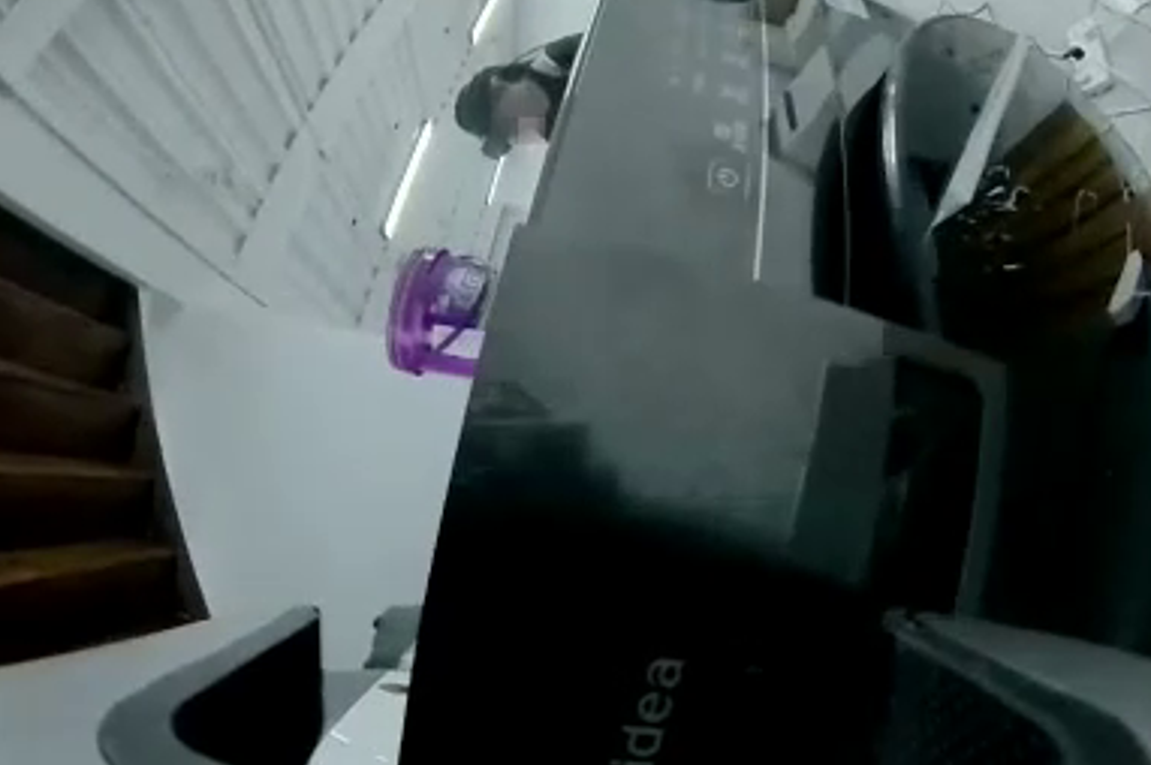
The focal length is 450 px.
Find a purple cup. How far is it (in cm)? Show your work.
Pixel: (438, 311)
Edges: (424, 374), (448, 250)
Size in the image = sqrt((448 - 424)^2 + (374 - 250)^2) = 126 px
Actual size: about 15.1 cm
Distance from the camera = focal length * actual size / size in the image = 450 * 15.1 / 126 = 53.9 cm
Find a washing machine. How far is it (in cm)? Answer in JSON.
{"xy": [661, 206], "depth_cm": 17.5}
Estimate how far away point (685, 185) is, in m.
0.177
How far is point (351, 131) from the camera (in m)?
2.862
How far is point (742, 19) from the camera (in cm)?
20.6
